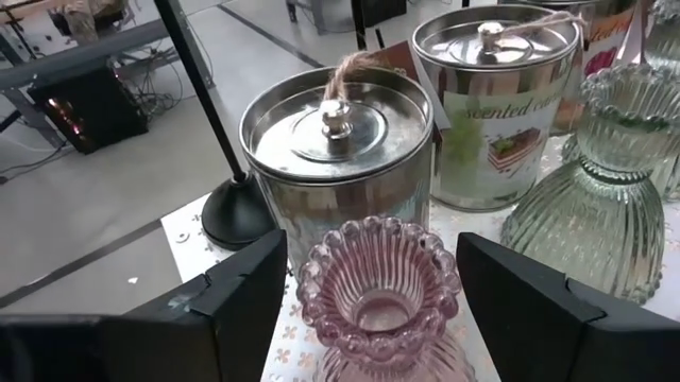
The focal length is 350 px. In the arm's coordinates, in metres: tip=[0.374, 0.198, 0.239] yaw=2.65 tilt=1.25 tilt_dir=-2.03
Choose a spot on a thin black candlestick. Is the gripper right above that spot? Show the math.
Thin black candlestick: pixel (236, 213)
Going straight down, the gripper lands at: (374, 253)
Error right in the image ≈ -0.082 m
Error up in the image ≈ 0.085 m
Image right, in the arm's axes = (cos(yaw), sin(yaw)) = (cos(2.65), sin(2.65)) = (-0.882, 0.472)
Image up, in the arm's axes = (-sin(yaw), cos(yaw)) = (-0.472, -0.882)
Move = error right × image right + error up × image up = -0.082 × (-0.882, 0.472) + 0.085 × (-0.472, -0.882) = (0.032, -0.114) m
New position = tip + move = (0.374, 0.198) + (0.032, -0.114) = (0.406, 0.084) m
Distance to move = √(0.032² + (-0.114)²) = 0.118 m
Lined up (within 0.02 m)? 0.118 ≥ 0.02, so no
